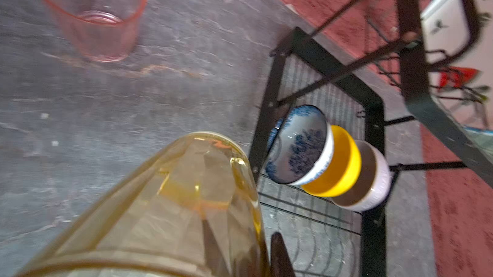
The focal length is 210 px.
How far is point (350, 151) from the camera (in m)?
0.29
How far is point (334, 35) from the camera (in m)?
0.56
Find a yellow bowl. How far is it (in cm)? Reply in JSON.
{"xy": [339, 176], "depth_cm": 28.8}
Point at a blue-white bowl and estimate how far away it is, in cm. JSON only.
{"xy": [300, 155], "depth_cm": 34.0}
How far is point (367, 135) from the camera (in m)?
0.48
